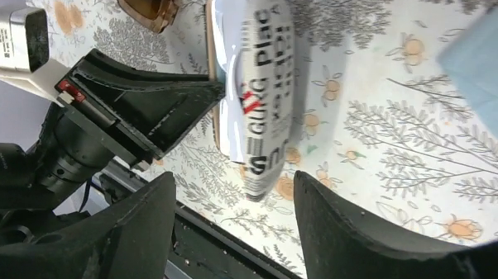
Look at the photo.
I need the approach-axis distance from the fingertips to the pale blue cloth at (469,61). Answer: ~7.0 centimeters
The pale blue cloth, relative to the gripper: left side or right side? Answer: right
